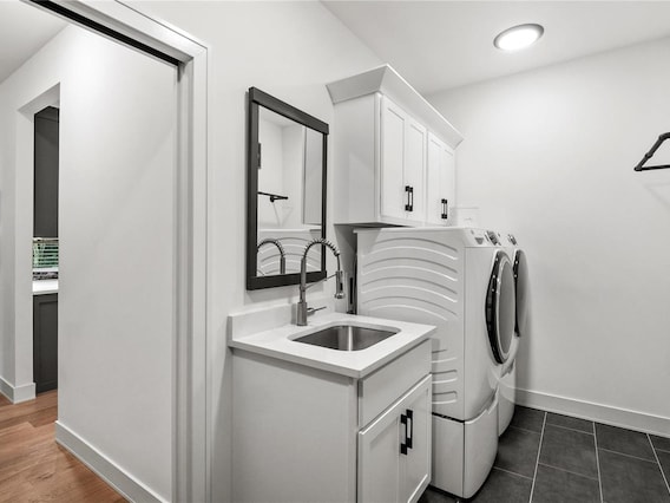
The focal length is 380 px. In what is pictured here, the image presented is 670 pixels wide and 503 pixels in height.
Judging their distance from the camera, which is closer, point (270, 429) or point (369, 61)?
point (270, 429)

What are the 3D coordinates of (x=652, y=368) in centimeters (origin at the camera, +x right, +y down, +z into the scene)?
(215, 79, 263)

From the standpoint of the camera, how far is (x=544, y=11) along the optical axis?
229 cm

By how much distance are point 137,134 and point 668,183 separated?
324 centimetres

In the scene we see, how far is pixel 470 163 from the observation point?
329 cm

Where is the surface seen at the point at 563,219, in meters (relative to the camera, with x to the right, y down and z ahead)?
(1.72, -0.25, 2.90)

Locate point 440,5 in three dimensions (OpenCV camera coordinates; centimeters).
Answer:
(61, -143, 220)

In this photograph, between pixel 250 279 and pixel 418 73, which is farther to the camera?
pixel 418 73

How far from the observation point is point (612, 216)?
2.74 metres

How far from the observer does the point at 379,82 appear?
204 cm

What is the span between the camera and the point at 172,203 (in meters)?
1.51

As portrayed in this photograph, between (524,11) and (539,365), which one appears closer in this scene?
(524,11)

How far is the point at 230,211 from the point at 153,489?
129 cm

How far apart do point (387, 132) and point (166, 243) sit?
134cm

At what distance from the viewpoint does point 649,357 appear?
8.66 ft

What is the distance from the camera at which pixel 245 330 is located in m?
1.61

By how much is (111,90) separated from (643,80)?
337 centimetres

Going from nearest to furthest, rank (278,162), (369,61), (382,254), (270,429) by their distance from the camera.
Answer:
(270,429)
(278,162)
(382,254)
(369,61)

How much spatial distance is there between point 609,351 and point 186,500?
2.87 meters

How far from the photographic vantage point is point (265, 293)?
69.9 inches

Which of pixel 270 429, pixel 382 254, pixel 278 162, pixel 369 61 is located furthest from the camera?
pixel 369 61

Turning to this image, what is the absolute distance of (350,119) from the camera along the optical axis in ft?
7.25

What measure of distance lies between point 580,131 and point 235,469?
124 inches
